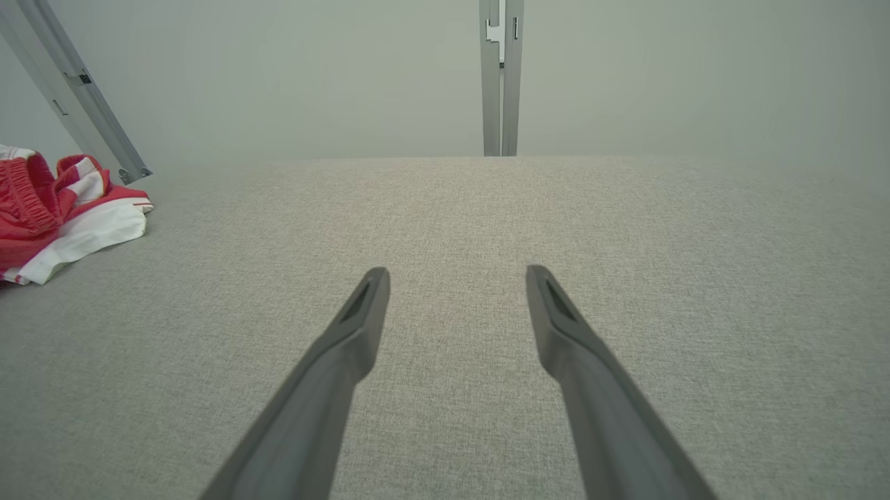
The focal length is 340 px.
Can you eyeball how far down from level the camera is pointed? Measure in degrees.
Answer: 42 deg
